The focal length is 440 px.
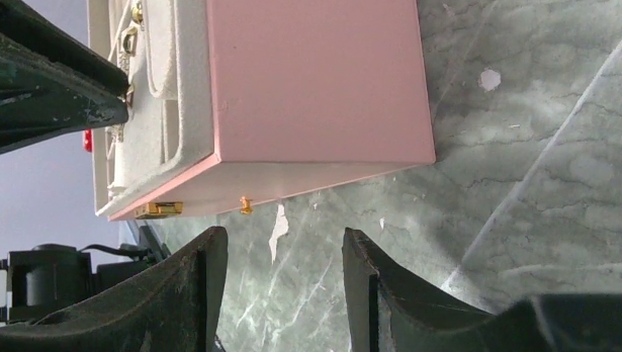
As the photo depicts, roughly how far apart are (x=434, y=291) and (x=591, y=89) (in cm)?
6.6

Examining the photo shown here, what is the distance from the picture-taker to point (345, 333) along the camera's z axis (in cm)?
19.7

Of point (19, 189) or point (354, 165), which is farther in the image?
point (19, 189)

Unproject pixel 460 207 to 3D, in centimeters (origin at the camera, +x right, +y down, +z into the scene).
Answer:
(4.9, 1.0, 14.3)

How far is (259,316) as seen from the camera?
27.6cm

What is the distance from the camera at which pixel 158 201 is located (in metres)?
0.184

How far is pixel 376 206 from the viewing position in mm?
179

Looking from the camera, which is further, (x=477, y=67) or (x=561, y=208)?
(x=477, y=67)

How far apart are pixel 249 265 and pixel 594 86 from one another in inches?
8.93

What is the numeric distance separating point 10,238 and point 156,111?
0.629m

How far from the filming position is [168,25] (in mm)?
122

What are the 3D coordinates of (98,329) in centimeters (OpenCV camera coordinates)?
(-3.2, 2.3, 6.4)

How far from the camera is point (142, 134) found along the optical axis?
0.191 meters

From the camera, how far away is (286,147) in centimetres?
12.0

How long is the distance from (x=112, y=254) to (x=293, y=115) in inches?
18.35

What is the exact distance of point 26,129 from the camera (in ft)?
0.620

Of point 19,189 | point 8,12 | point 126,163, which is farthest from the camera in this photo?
point 19,189
